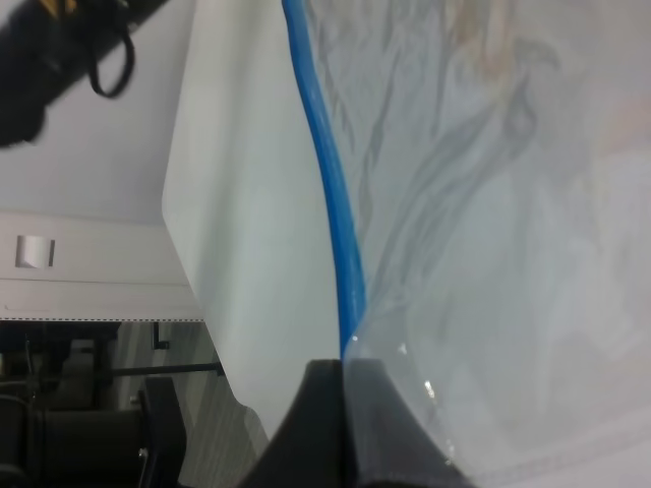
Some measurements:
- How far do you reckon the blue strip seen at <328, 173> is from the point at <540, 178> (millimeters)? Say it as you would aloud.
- One hundred fifty-eight millimetres.
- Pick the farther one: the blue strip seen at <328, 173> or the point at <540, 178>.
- The blue strip seen at <328, 173>.
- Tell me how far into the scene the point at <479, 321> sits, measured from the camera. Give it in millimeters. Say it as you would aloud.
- Two hundred sixty-three millimetres.
